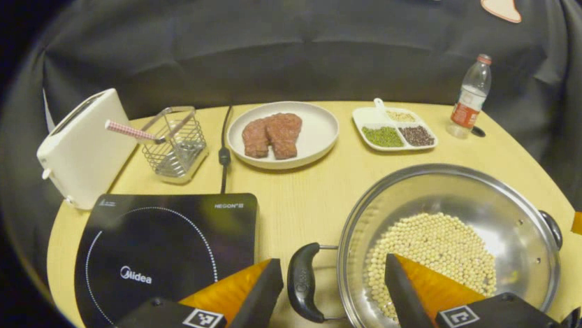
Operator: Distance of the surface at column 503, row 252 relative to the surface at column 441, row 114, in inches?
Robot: Around 18.7 in
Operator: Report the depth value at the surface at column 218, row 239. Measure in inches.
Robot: Around 8.9 in
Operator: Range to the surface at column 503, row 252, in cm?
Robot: Around 17.8 cm
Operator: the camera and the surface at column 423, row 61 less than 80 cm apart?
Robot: Yes
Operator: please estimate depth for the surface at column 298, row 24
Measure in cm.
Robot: Around 42.4 cm
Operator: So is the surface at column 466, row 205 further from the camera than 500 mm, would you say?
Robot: No
